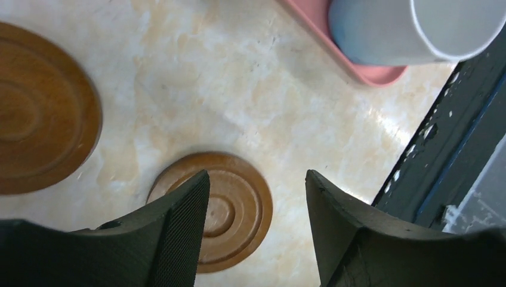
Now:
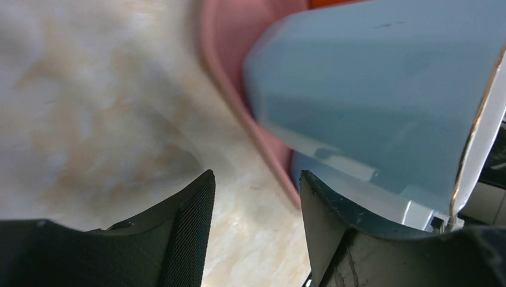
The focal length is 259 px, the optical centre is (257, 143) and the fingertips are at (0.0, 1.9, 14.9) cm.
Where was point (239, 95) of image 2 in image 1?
out of view
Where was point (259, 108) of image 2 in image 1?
out of view
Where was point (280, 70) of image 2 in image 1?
out of view
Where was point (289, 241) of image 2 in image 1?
[353, 114]
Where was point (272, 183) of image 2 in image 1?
[316, 48]
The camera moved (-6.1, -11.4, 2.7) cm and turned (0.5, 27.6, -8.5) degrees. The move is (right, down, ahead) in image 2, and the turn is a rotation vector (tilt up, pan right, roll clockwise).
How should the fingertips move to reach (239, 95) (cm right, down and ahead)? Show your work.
Same point in image 1: out of view, so can't triangulate
Depth by eye ~ 15.5 cm
Right of the camera = (x - centre x) * depth / focal length = (239 - 257) * 15.5 / 259 = -1.1 cm
Down from the camera = (y - centre y) * depth / focal length = (95 - 143) * 15.5 / 259 = -2.9 cm
From the fingertips = (right, down, depth) - fingertips = (-1.1, -2.9, 15.5) - (0.0, 1.9, 14.9) = (-1.1, -4.8, 0.6) cm
Would the fingertips close on that exact spot? no
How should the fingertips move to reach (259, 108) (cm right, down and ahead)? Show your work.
Same point in image 1: out of view, so can't triangulate
Depth by eye ~ 15.0 cm
Right of the camera = (x - centre x) * depth / focal length = (259 - 257) * 15.0 / 259 = 0.1 cm
Down from the camera = (y - centre y) * depth / focal length = (108 - 143) * 15.0 / 259 = -2.0 cm
From the fingertips = (right, down, depth) - fingertips = (0.1, -2.0, 15.0) - (0.0, 1.9, 14.9) = (0.1, -3.9, 0.1) cm
Would the fingertips close on that exact spot? no
